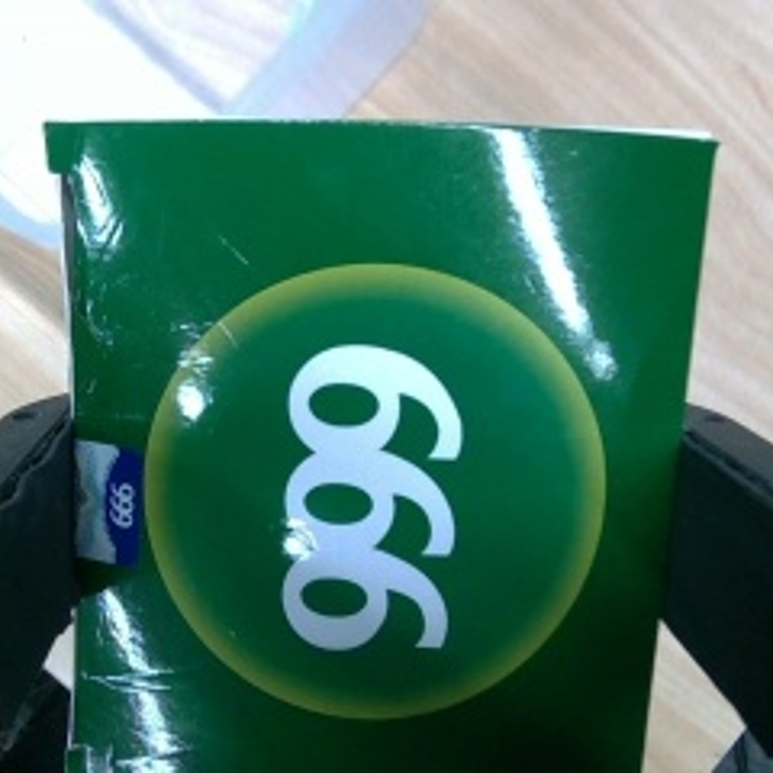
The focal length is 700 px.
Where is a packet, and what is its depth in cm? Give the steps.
Position in the image: (384, 297)
Edges: (82, 446), (677, 446)
Span in pixels = 677 - 82 = 595 px
Physical span ≈ 7.1 cm
Depth = focal length × physical span / span in pixels = 700 × 7.1 / 595 = 8.4 cm
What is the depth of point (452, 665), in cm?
8.5
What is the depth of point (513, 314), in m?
0.079
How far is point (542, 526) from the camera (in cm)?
8.3
